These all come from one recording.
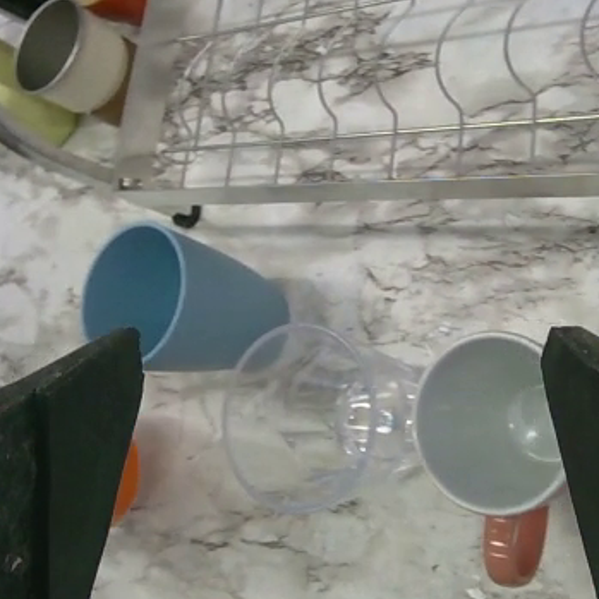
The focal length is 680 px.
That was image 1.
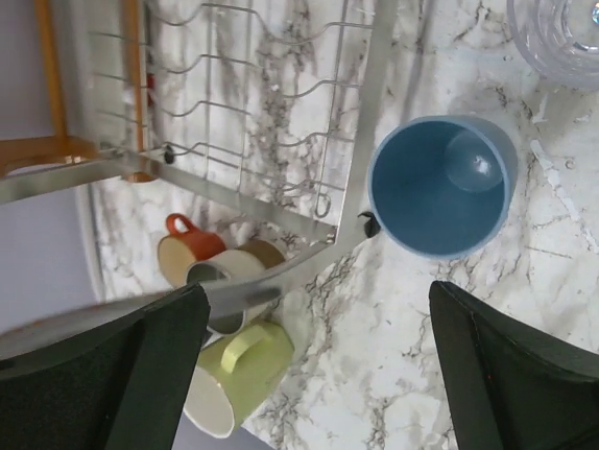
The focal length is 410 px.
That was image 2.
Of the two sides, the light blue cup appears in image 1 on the left.
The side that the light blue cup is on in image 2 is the right.
